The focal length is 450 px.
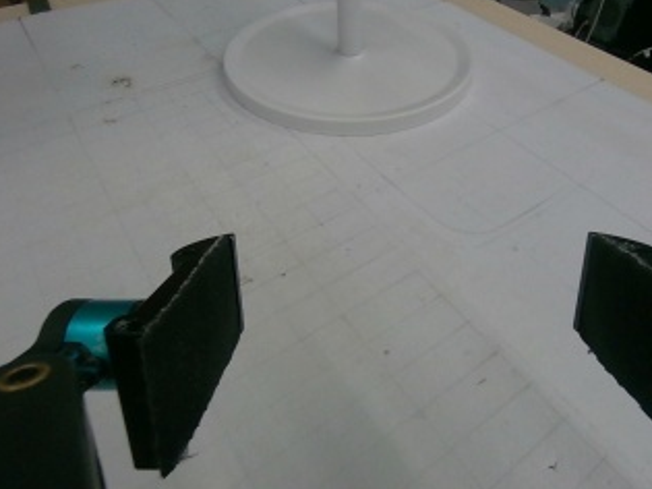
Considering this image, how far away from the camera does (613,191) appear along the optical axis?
10.59 inches

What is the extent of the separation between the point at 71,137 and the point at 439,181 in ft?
0.841

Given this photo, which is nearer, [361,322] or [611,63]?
[361,322]

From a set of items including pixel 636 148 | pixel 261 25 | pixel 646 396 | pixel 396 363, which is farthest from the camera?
pixel 261 25

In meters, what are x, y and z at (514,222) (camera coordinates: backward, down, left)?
(-0.255, -0.013, -0.110)

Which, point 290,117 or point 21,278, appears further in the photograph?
point 290,117

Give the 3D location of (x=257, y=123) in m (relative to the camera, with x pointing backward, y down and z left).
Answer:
(-0.332, -0.088, 0.049)

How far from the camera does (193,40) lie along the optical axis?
421mm

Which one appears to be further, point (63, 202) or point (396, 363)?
point (63, 202)

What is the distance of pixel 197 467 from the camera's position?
178 millimetres

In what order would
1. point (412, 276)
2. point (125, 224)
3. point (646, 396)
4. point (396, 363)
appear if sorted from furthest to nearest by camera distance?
1. point (125, 224)
2. point (412, 276)
3. point (396, 363)
4. point (646, 396)

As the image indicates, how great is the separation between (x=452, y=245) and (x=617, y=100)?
0.714 ft

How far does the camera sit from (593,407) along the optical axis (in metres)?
0.182

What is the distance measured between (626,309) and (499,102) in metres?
0.296

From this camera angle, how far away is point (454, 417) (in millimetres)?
184

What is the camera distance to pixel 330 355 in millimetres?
206

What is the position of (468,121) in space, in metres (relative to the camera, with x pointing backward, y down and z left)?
(-0.324, -0.091, -0.106)

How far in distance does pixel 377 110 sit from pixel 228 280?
25.3 cm

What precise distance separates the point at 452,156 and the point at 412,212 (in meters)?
0.063

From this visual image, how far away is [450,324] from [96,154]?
0.256 meters

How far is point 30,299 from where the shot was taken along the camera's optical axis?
23.7 cm

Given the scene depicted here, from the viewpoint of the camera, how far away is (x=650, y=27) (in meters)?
1.303

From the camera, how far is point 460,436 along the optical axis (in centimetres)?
17.8
